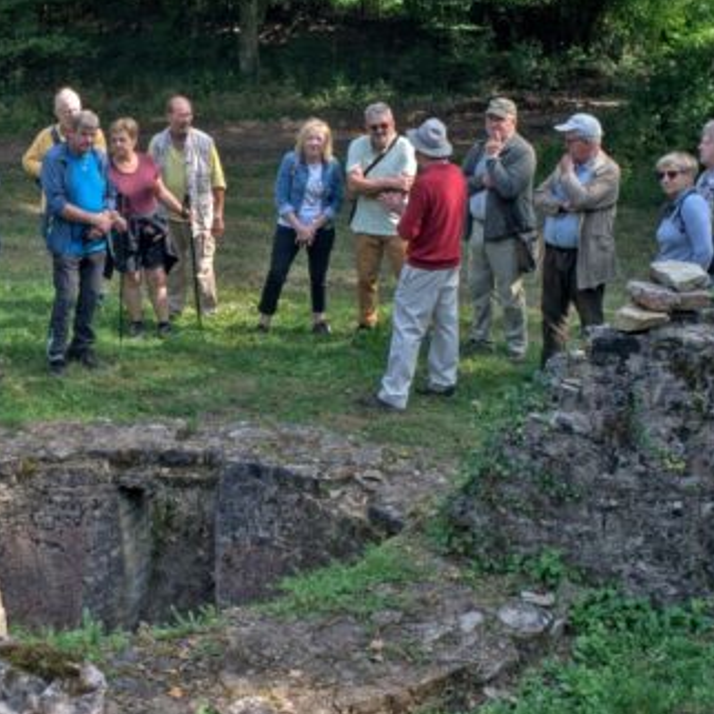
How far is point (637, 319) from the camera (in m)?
7.496
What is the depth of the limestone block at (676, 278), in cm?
776.4
